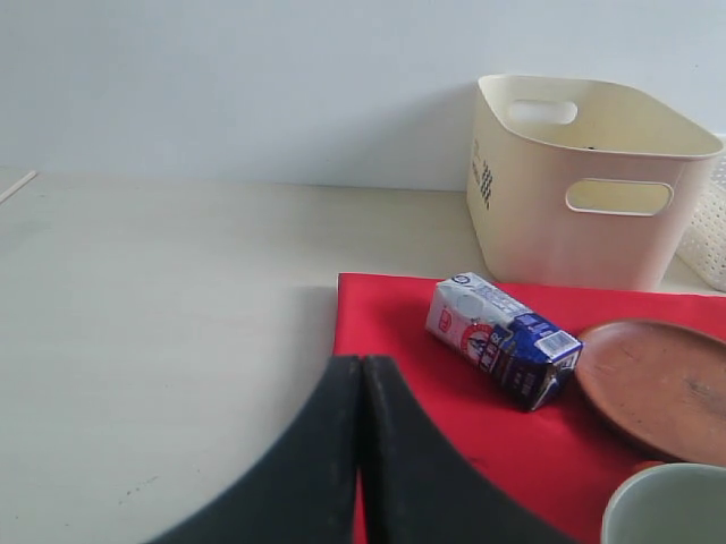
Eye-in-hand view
**Question:** distance camera the tabletop seen at 149,341
Measure in inches. Answer in JSON.
**Answer:** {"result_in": 17.2}

**Question:** What depth would a depth sensor at the camera report for the surface at 613,404 (inches)? Answer in JSON.
**Answer:** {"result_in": 14.4}

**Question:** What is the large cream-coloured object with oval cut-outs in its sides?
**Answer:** It is an open plastic bin or basket with handle holes.

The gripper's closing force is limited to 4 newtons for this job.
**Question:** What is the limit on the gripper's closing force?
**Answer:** 4 newtons

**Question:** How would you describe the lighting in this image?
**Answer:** The lighting is soft and fairly even, with no harsh shadows.

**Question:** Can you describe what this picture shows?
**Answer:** A pale table holds a red mat with a small blue and white box, a brown round plate-like item and part of a pale cup or bowl, with a cream bin behind them and a dark gripper in front.

